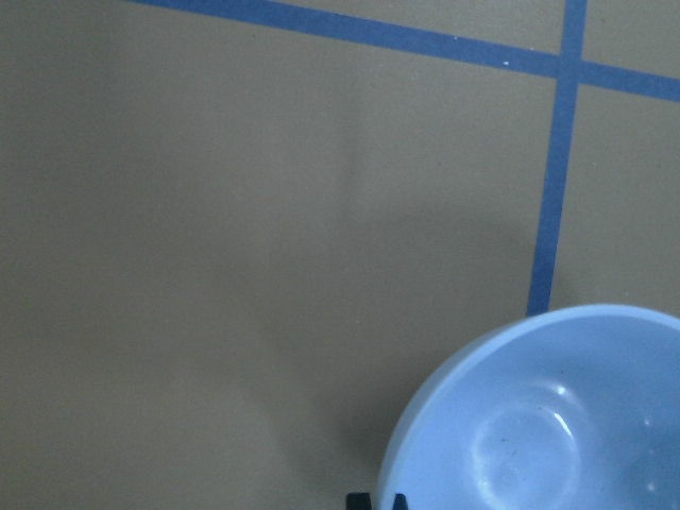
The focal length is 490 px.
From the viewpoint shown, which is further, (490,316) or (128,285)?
(490,316)

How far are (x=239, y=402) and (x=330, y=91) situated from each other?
128 mm

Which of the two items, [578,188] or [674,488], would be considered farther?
[578,188]

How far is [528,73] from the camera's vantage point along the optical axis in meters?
0.207

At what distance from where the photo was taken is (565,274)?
213mm

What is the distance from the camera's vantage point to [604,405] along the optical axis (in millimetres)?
188

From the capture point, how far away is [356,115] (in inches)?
7.78

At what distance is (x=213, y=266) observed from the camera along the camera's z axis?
192 millimetres

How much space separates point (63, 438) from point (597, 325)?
202 mm

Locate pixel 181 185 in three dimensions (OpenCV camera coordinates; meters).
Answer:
(-0.061, -0.028, 0.190)

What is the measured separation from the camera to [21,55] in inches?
7.09

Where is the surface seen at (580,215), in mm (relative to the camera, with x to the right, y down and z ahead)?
(104, -18, 212)

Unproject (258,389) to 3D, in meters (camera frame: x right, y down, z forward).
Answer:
(-0.032, 0.053, 0.196)

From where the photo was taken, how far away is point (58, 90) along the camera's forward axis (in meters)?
0.182

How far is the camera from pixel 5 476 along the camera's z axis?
0.608 ft

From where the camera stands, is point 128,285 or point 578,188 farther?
point 578,188

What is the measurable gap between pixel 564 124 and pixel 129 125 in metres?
0.177

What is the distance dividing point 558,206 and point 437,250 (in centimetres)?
5.7

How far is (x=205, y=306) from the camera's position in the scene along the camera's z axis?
0.632ft

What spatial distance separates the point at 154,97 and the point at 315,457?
0.155 m

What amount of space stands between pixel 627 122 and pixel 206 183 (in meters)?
0.180
